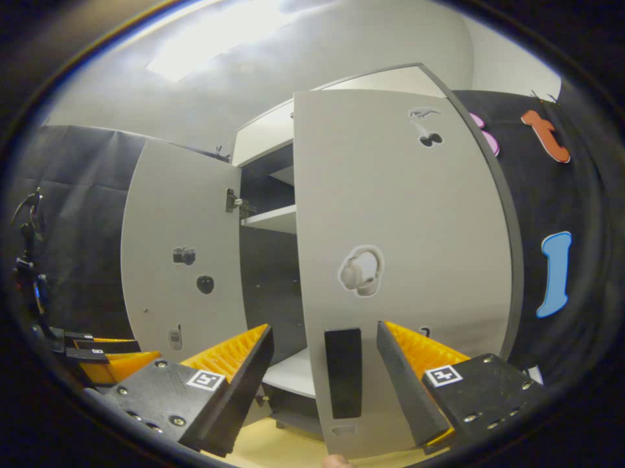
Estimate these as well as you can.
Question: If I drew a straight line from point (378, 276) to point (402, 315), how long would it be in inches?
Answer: 2.0 inches

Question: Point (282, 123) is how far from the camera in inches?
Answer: 16.5 inches

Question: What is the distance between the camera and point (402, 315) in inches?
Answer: 6.9 inches

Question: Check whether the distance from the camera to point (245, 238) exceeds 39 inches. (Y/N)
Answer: N

